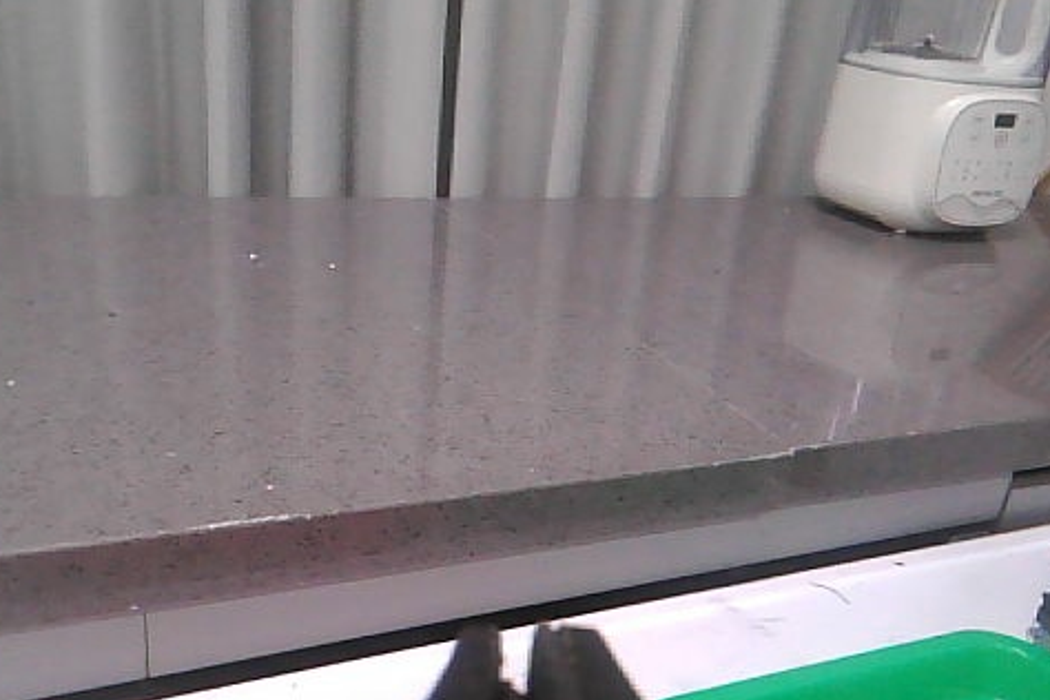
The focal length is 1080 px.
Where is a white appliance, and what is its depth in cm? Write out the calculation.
Pixel: (935, 129)
Edge pixels: (836, 82), (1044, 112)
Size in the image = √((1044 − 836)² + (112 − 82)²) = 210 px
True size ≈ 23.9 cm
Depth = focal length × true size ÷ size in the image = 1080 × 23.9 ÷ 210 = 122.9 cm
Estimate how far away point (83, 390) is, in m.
0.64
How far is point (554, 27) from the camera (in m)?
1.20
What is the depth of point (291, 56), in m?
1.09
